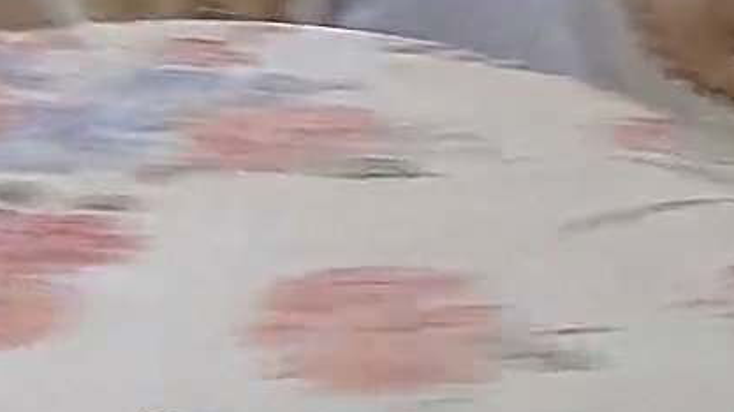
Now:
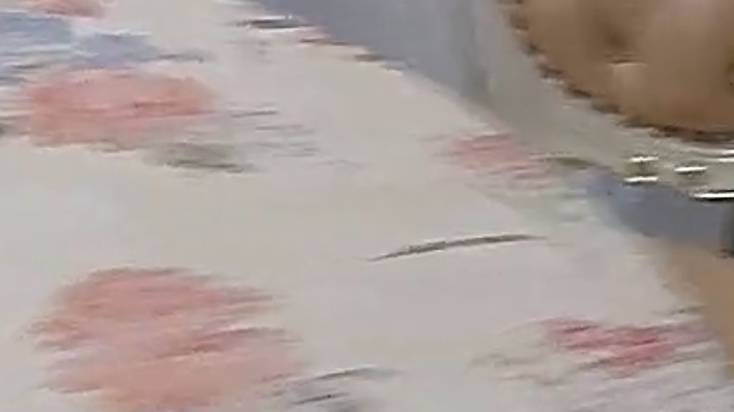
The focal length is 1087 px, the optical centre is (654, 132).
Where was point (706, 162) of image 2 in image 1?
out of view
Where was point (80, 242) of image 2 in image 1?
[274, 253]
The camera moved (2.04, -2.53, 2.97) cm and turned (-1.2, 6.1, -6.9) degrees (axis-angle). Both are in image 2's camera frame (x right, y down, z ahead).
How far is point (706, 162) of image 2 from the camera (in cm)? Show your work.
In image 1: out of view, so can't triangulate
Depth ≈ 105.2 cm
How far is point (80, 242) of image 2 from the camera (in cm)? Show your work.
In image 1: (274, 253)
Lens distortion: too large to triangulate
Depth ≈ 40.7 cm
